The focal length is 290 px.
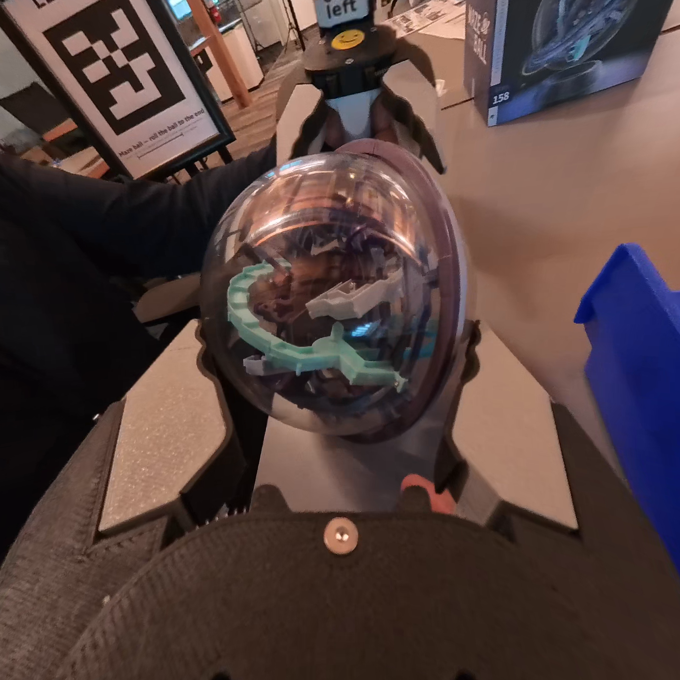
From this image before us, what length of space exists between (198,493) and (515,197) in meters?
0.369

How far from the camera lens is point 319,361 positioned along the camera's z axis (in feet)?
0.367

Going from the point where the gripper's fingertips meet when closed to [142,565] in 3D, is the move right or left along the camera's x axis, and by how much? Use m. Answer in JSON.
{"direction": "left", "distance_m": 0.034}

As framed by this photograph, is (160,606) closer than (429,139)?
Yes

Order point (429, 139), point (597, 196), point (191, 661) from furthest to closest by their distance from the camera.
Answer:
point (597, 196) → point (429, 139) → point (191, 661)

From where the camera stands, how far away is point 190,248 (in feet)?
1.294

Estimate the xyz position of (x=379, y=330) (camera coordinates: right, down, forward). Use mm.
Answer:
(16, -4, 111)

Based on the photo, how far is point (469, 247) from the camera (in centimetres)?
28.0

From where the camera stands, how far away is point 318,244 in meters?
0.116

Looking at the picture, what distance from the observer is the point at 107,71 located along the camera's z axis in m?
0.504

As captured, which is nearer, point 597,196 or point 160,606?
point 160,606

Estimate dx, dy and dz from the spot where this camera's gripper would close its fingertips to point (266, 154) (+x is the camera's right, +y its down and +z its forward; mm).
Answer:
(-83, -196, 171)

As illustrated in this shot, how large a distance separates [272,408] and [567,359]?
198 mm

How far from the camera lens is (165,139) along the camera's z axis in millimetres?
568

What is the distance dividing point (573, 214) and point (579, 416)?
197mm

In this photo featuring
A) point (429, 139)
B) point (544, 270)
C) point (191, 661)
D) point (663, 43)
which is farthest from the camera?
point (663, 43)

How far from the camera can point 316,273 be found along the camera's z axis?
0.116 metres

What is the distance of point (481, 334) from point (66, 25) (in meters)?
0.803

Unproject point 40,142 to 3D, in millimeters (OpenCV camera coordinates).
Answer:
(-2279, -1498, 2169)

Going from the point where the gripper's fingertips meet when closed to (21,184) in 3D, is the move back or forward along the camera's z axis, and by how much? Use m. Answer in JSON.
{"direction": "forward", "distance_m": 0.169}

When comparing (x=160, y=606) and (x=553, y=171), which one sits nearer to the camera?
(x=160, y=606)

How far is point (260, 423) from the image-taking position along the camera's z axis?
435 mm

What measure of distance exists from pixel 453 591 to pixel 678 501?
0.440ft

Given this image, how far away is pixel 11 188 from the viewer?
12.16 inches

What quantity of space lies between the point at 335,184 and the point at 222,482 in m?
0.115

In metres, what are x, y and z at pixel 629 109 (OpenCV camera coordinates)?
(0.324, -0.258, 0.319)

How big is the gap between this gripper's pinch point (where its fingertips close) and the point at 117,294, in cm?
39.6
